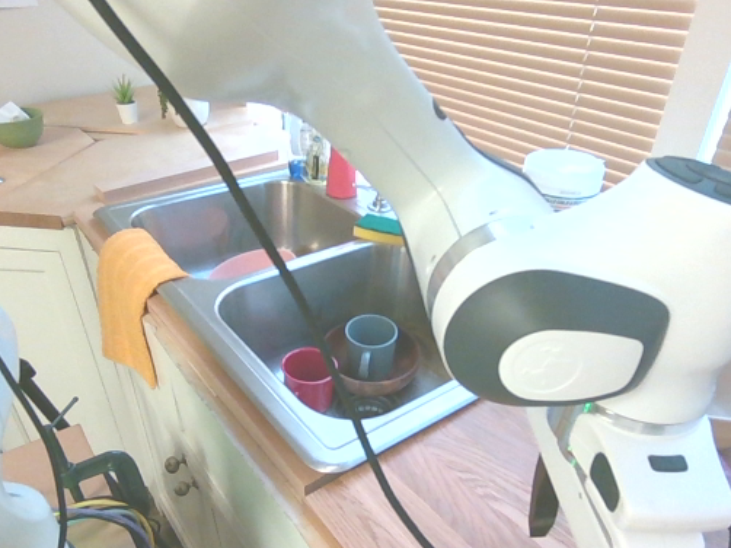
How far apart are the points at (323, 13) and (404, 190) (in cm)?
15.4
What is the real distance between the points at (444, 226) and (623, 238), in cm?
9.9
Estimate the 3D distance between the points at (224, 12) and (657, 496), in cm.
31.2
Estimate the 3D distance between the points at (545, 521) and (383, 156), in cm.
35.5
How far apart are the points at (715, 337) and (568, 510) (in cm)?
17.5
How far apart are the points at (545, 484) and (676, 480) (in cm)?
16.9
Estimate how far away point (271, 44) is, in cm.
21.1
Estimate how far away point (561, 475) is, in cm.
42.6
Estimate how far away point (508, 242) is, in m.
0.289
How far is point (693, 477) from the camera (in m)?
0.320
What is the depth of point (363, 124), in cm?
32.7
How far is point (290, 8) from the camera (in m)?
0.203
